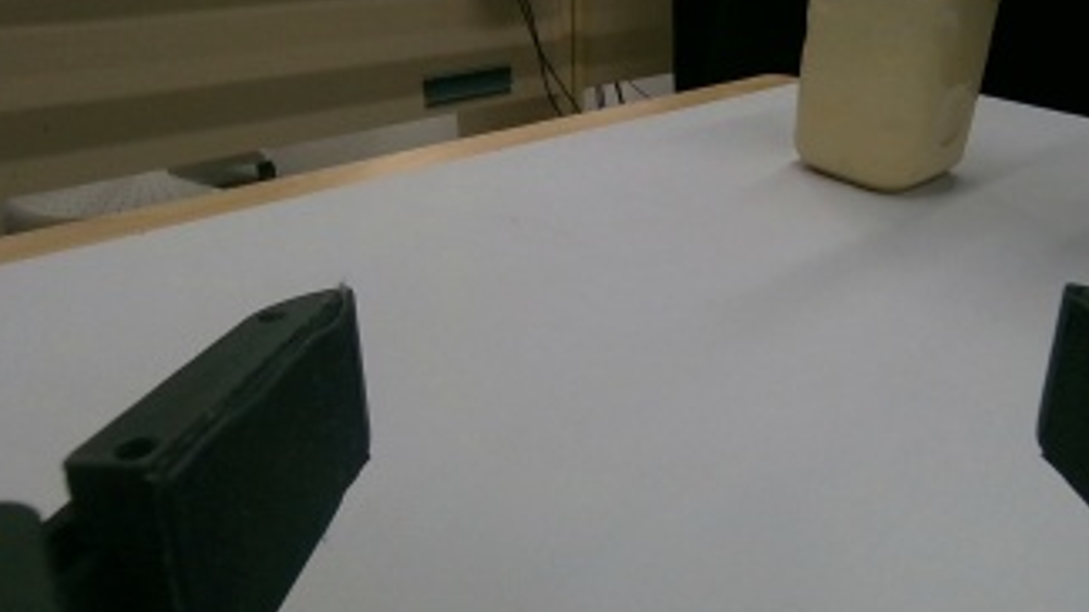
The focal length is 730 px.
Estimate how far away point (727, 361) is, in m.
0.267
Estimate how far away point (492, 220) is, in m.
0.376
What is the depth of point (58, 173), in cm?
119.5
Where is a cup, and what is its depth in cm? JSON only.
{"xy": [902, 21], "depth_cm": 36.6}
